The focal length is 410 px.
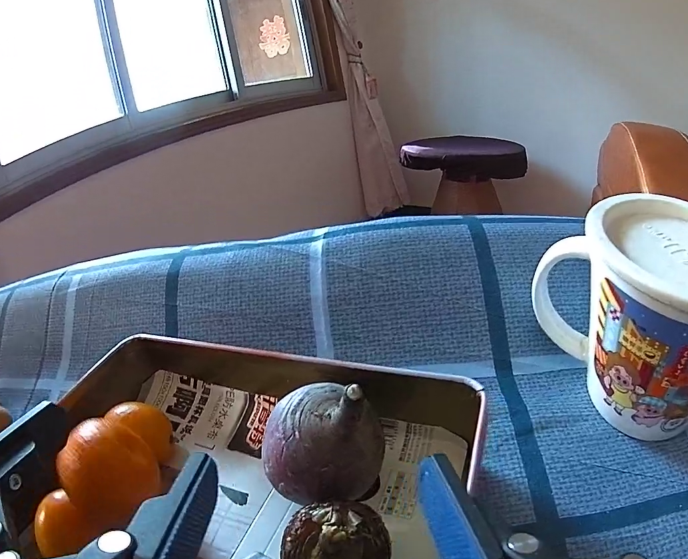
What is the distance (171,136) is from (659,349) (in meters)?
1.50

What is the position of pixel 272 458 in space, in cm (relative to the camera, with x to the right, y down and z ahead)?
(-2.7, 6.7, 14.4)

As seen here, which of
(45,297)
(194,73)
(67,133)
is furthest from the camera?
(194,73)

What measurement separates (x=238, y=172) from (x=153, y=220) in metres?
0.43

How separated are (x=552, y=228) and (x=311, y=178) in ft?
5.98

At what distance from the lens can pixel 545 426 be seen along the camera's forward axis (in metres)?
0.18

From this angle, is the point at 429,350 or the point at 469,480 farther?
the point at 429,350

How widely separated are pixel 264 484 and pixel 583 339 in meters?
0.19

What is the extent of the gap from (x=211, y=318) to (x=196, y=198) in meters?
1.33

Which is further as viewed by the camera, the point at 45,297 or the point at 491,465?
the point at 45,297

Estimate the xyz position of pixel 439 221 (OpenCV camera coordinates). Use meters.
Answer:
(0.064, -0.040, 0.269)

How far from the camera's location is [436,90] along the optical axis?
2140mm

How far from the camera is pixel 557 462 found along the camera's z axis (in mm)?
159

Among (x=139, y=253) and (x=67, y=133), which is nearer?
(x=139, y=253)

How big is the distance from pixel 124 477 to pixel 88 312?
0.622 feet

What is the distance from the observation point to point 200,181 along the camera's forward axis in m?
1.46

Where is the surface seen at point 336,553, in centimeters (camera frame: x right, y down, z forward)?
(-0.1, 8.7, 11.0)

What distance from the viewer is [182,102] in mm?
1404

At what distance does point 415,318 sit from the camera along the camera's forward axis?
0.24 meters

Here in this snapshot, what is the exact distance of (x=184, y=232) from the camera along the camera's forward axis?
4.704ft

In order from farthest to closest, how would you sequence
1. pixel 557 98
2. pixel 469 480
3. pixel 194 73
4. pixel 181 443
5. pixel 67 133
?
pixel 557 98, pixel 194 73, pixel 67 133, pixel 181 443, pixel 469 480

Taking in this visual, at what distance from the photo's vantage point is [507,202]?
7.337ft

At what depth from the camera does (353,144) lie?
2.23 metres
